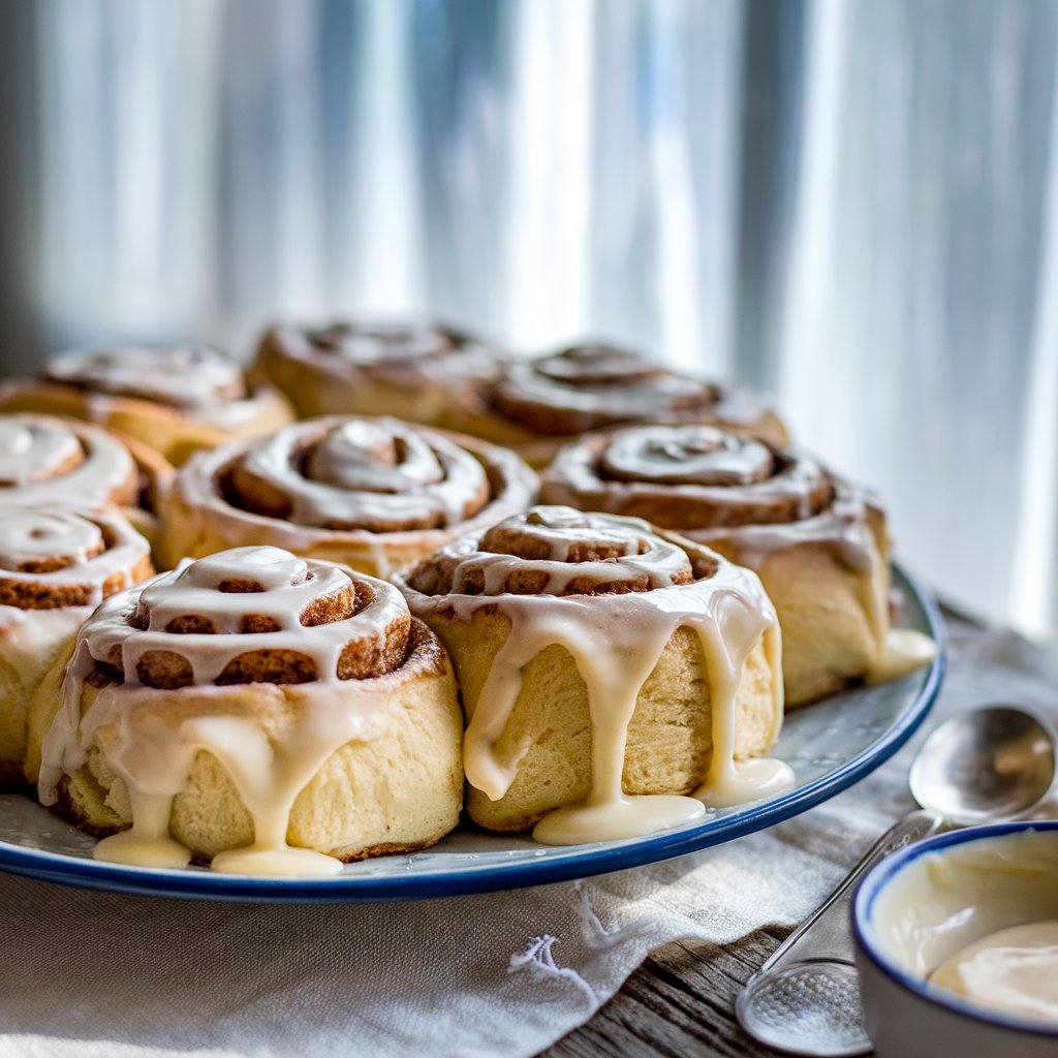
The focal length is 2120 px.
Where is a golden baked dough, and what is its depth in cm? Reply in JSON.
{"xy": [253, 718], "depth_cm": 40.5}
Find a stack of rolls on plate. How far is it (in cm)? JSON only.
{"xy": [412, 597], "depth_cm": 45.8}
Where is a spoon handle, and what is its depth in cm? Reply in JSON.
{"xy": [839, 902], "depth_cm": 42.4}
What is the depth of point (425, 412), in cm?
65.6
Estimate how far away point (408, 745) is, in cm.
42.0
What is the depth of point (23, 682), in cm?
45.5
